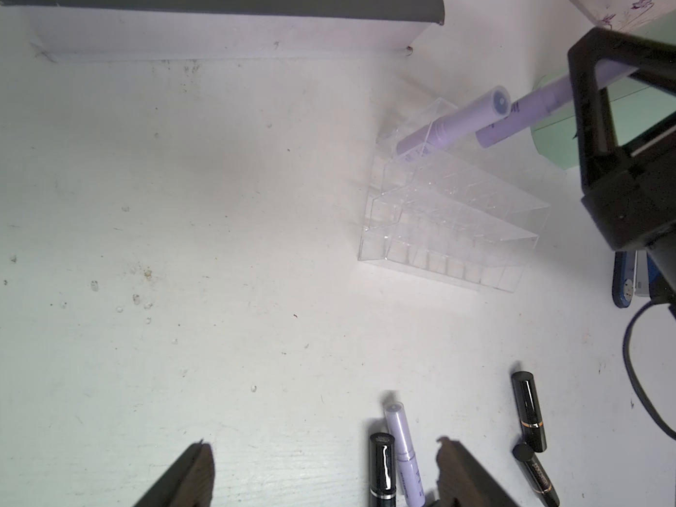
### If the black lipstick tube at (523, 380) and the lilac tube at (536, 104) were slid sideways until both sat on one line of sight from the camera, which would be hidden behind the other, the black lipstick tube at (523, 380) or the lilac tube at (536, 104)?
The black lipstick tube.

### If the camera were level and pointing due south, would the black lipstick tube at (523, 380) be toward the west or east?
West.

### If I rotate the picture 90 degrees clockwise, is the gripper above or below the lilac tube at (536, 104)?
Above.

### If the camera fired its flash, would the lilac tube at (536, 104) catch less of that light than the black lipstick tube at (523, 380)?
No.

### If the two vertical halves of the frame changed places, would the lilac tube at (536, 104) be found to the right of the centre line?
No.

